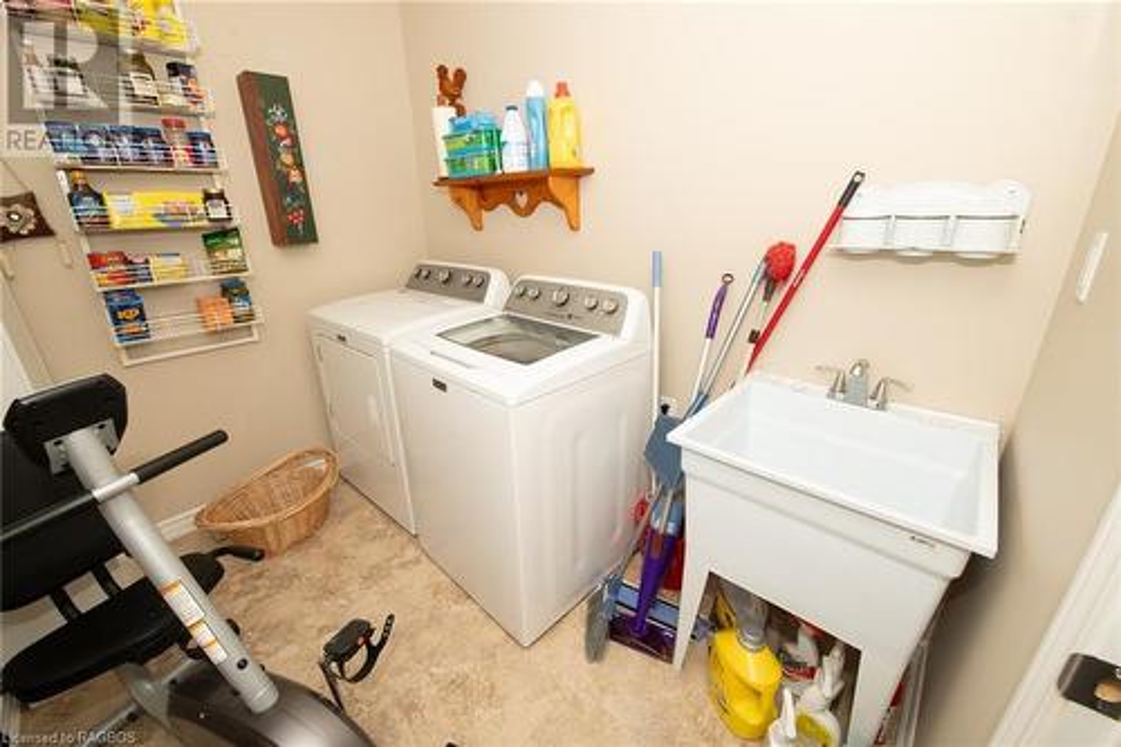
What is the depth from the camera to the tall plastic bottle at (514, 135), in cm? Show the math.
Opposite edges: (513, 105), (515, 172)
Actual size parallel to the image plane ≈ 26.2 cm
Size in pixels = sqrt((515 - 513)^2 + (172 - 105)^2) = 67 px
Focal length ≈ 460 px
Depth = focal length * actual size / size in pixels = 460 * 26.2 / 67 = 179.9 cm
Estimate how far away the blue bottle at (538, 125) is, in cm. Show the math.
Opposite edges: (534, 80), (537, 169)
Actual size parallel to the image plane ≈ 33.9 cm
Size in pixels = sqrt((537 - 534)^2 + (169 - 80)^2) = 89 px
Depth = focal length * actual size / size in pixels = 460 * 33.9 / 89 = 175.2 cm
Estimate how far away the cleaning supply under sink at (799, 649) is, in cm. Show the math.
Opposite edges: (798, 620), (798, 687)
Actual size parallel to the image plane ≈ 20.0 cm
Size in pixels = 687 - 620 = 67 px
Depth = focal length * actual size / size in pixels = 460 * 20.0 / 67 = 137.3 cm
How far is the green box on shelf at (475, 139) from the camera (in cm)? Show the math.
Opposite edges: (444, 142), (500, 140)
Actual size parallel to the image plane ≈ 22.8 cm
Size in pixels = sqrt((500 - 444)^2 + (142 - 140)^2) = 56 px
Depth = focal length * actual size / size in pixels = 460 * 22.8 / 56 = 187.3 cm
